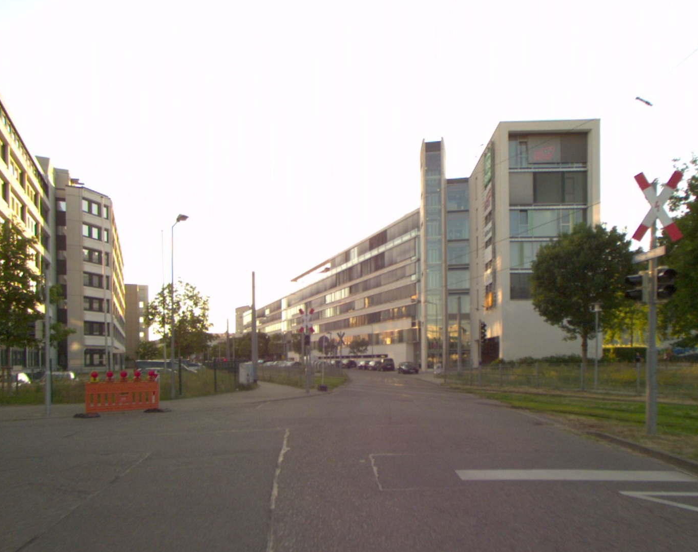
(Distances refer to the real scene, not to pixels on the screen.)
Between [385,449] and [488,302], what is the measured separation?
44.1 m

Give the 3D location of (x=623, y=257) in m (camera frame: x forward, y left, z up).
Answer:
(30.91, -18.08, 1.08)

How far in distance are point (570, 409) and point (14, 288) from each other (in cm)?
2218

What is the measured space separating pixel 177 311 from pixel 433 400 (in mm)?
12758

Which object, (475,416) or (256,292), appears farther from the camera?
(256,292)

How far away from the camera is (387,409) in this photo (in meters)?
14.6

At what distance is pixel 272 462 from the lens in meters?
7.16

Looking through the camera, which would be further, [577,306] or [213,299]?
[577,306]

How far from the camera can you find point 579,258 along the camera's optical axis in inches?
1247

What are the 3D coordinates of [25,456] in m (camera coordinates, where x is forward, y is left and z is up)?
(8.25, 6.06, -3.36)

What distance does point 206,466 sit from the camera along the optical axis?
698 centimetres

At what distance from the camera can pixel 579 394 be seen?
1892 centimetres

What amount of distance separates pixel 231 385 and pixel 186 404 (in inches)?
232

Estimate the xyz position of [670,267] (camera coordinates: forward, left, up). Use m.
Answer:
(21.66, -14.91, 0.31)

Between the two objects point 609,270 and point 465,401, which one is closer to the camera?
point 465,401

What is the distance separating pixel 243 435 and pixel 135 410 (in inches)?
246

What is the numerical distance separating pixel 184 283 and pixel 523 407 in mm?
17225

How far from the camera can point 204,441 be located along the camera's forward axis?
9337 mm

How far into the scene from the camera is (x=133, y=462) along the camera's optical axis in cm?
745

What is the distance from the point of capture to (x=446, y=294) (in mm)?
58443

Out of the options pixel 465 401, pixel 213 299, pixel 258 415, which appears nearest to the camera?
pixel 258 415

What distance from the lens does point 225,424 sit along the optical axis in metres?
12.0

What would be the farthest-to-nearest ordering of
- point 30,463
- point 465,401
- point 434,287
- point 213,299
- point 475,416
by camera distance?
1. point 434,287
2. point 213,299
3. point 465,401
4. point 475,416
5. point 30,463
